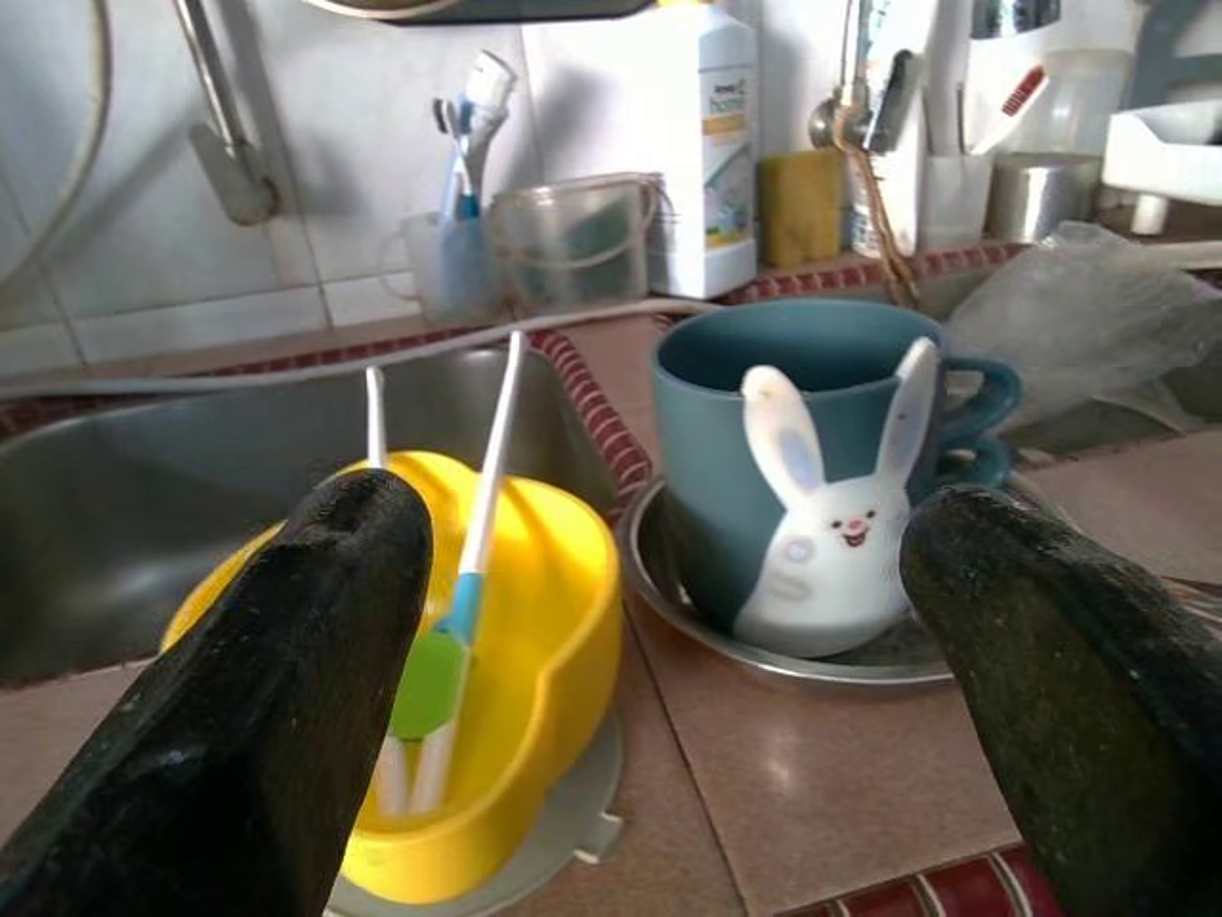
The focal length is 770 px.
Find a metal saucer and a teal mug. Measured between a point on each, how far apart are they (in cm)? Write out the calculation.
Metal saucer: at (905, 658), depth ~ 22.5 cm
Teal mug: at (783, 564), depth ~ 21.2 cm
Offset in the image plane ~ 4.9 cm
Depth offset = 22.5 - 21.2 = 1.3 cm
Distance = sqrt(offset in the image plane**2 + depth offset**2) = sqrt(4.9**2 + 1.3**2) = 5.1 cm
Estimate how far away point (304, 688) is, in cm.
6.4
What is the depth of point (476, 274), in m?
0.576
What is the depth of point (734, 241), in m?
0.588
